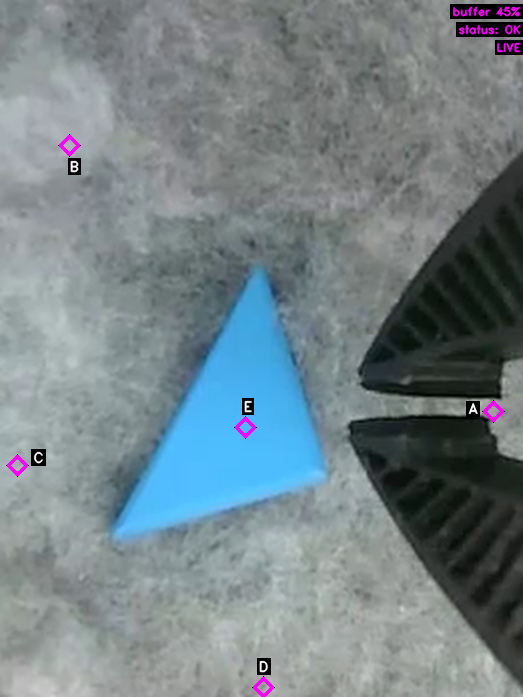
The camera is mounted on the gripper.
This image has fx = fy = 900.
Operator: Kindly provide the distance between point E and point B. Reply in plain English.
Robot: Roughly 5.2 cm.
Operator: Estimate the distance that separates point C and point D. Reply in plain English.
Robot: Looks like 5.3 cm.
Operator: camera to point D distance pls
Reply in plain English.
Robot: Roughly 14.5 cm from the viewpoint.
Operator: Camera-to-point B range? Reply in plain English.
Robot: Approximately 14.1 cm.
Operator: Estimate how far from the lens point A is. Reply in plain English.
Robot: Looks like 15.3 cm.
